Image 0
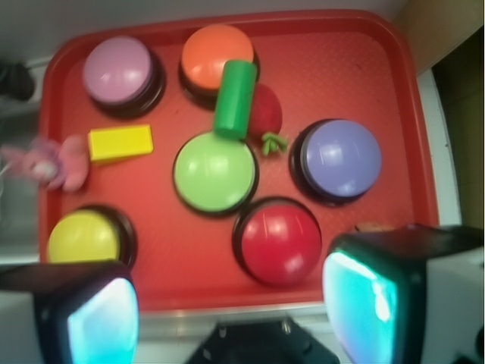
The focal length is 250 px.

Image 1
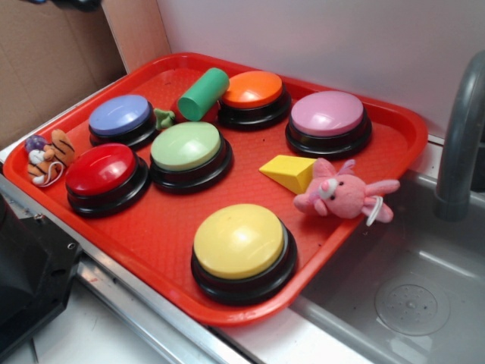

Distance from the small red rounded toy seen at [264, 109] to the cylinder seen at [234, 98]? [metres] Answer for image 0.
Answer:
Roughly 0.032 m
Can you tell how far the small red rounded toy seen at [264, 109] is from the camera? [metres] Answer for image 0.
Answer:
Roughly 0.220 m
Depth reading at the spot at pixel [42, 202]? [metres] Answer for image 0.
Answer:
Roughly 0.250 m
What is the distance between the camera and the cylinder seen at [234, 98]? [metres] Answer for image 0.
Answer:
Roughly 0.203 m
